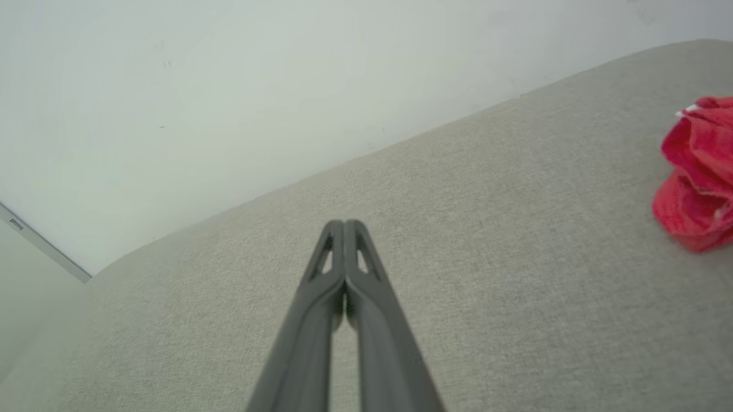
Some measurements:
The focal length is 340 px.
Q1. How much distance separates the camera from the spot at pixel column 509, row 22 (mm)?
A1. 541 mm

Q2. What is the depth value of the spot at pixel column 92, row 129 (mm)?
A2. 687 mm

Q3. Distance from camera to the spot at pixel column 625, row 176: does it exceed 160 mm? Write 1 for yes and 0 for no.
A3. 1

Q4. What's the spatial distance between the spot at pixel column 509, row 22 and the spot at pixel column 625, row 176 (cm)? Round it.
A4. 39 cm

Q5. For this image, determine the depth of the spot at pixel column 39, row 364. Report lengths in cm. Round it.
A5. 41 cm

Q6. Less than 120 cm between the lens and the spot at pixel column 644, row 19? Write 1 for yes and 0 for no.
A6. 1

